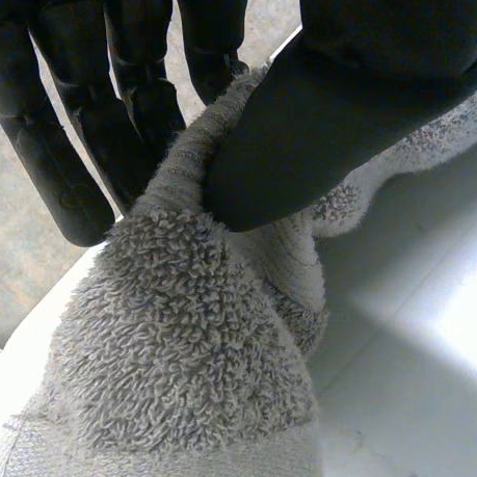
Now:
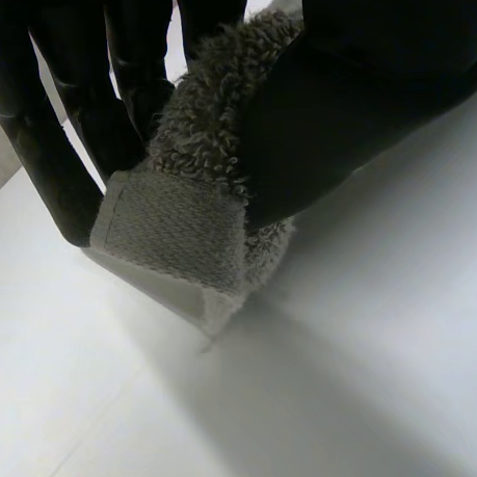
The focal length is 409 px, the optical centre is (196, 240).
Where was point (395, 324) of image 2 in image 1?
out of view
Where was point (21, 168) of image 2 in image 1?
hidden
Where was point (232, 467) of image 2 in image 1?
out of view
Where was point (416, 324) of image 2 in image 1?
out of view
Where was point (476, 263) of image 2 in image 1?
out of view
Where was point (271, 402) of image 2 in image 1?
out of view
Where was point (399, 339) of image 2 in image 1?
out of view
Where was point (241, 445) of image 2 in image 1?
out of view
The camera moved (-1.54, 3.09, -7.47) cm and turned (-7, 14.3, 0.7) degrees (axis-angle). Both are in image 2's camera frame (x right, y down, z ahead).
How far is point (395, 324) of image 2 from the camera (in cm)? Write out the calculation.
Same point in image 1: out of view, so can't triangulate
Estimated depth ~ 20.3 cm
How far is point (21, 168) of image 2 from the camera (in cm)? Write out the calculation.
Same point in image 1: hidden, so can't triangulate
Estimated depth ~ 68.8 cm
